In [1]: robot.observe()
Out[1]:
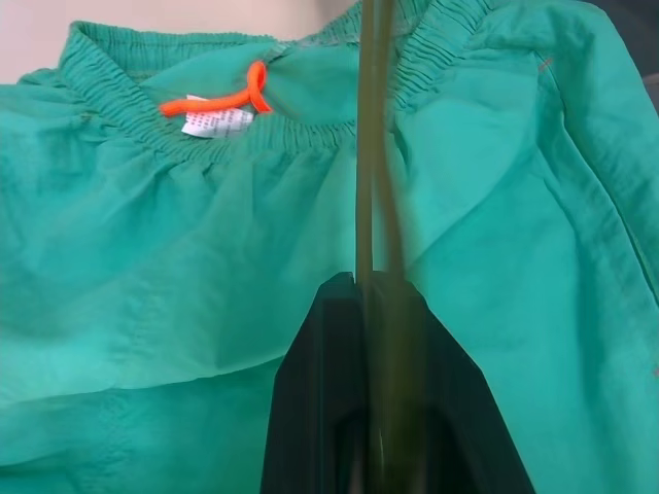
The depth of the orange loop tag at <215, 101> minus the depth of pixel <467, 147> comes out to 47 millimeters.
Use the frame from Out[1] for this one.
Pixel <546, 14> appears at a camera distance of 166 millimeters.
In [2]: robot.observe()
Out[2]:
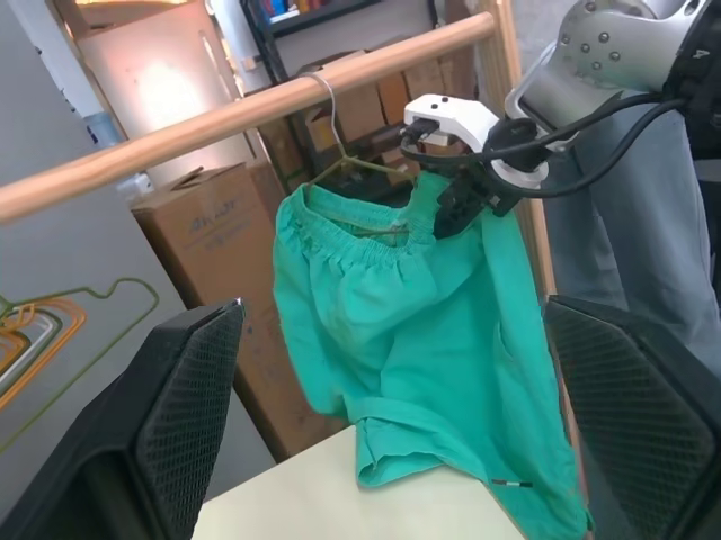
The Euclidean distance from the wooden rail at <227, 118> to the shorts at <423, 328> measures 259 millimeters.
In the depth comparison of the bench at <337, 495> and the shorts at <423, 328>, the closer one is the bench.
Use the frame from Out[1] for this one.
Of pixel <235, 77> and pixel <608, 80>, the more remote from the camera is pixel <235, 77>.
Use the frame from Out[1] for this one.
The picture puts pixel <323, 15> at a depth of 223 millimeters.
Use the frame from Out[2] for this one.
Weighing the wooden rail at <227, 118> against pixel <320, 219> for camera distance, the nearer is the wooden rail at <227, 118>.
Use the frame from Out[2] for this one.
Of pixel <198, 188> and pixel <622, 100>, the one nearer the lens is pixel <622, 100>.
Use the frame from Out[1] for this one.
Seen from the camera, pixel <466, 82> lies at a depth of 163 millimeters.
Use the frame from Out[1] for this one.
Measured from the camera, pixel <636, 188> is 137 millimeters away.
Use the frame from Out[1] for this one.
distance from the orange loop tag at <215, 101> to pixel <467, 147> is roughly 121 millimeters
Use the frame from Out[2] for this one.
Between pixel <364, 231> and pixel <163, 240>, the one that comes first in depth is pixel <364, 231>.
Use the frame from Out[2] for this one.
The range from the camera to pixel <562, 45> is 279 millimeters.
